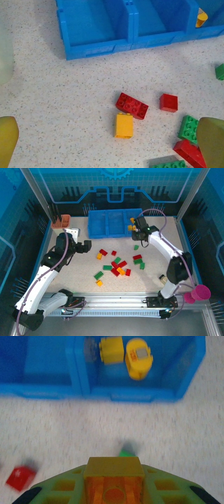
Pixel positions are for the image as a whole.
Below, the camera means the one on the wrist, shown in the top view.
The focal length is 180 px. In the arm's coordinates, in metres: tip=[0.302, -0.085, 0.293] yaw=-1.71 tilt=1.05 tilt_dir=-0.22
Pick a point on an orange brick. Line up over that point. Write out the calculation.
Orange brick: pixel (123, 126)
Spot straight below the gripper: (85, 161)
Offset right in the picture ≈ 0.066 m
Offset up in the picture ≈ 0.060 m
Picture right, in the arm's axes = (cos(yaw), sin(yaw)) = (cos(-1.71), sin(-1.71)) = (-0.139, -0.990)
Picture up, in the arm's axes = (-sin(yaw), cos(yaw)) = (0.990, -0.139)
Move = offset right * picture right + offset up * picture up = 0.066 * (-0.139, -0.990) + 0.060 * (0.990, -0.139) = (0.050, -0.074) m
Target = tip + move = (0.302, -0.085) + (0.050, -0.074) = (0.352, -0.159) m
Distance to move = sqrt(0.050^2 + (-0.074)^2) = 0.089 m
Already lined up (within 0.02 m)? 0.089 >= 0.02, so no
